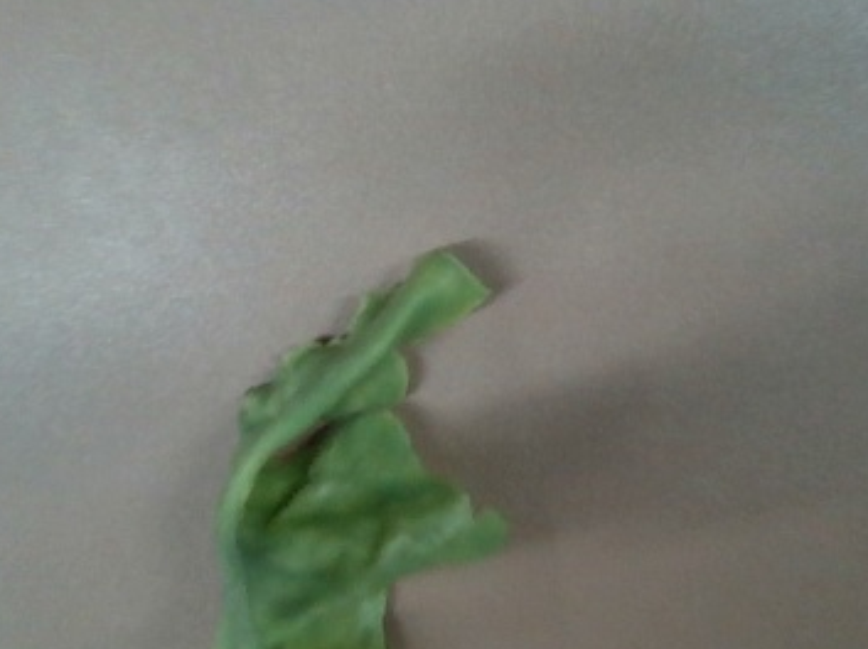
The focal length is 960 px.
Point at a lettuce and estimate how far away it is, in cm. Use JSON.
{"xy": [333, 510], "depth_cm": 20.7}
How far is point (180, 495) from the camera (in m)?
0.233
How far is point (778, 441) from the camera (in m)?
0.230
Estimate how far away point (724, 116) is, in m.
0.209
